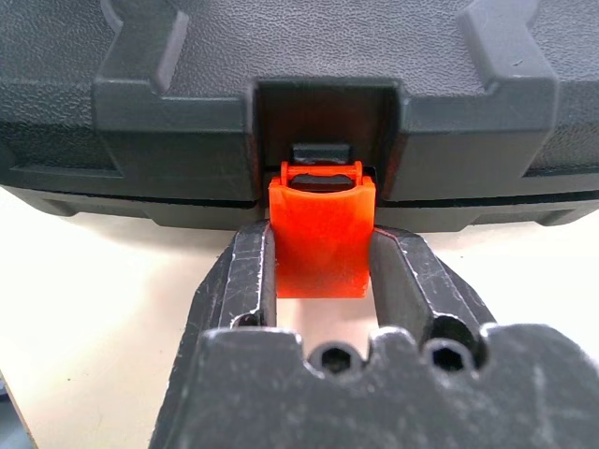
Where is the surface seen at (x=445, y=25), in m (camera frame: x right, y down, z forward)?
(0.037, -0.048, 0.092)

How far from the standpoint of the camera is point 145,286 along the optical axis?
128mm

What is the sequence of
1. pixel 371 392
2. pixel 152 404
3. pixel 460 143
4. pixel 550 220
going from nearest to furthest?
1. pixel 371 392
2. pixel 460 143
3. pixel 152 404
4. pixel 550 220

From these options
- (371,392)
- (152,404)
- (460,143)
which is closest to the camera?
(371,392)

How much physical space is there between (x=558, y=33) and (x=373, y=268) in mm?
74

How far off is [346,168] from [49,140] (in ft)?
0.244

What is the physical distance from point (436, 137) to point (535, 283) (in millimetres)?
77

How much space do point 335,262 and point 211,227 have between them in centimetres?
5.2

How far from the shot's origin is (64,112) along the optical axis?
87mm

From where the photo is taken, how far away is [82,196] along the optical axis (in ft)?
0.369

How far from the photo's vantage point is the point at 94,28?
95mm

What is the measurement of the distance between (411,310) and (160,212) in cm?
8.5

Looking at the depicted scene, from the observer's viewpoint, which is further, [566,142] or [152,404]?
[152,404]

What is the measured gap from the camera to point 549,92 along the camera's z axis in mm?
81

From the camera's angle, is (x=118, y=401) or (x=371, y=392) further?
(x=118, y=401)

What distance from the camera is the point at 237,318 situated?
0.061 meters

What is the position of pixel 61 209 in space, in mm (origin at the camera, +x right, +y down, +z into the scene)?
(-83, -4, 131)

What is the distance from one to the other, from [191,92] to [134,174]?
27 mm

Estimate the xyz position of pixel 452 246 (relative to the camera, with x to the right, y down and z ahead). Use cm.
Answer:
(5.5, 0.9, 13.1)

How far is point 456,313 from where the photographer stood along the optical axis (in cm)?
6.3

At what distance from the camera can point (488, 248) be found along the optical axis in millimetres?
130

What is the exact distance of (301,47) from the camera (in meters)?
0.089
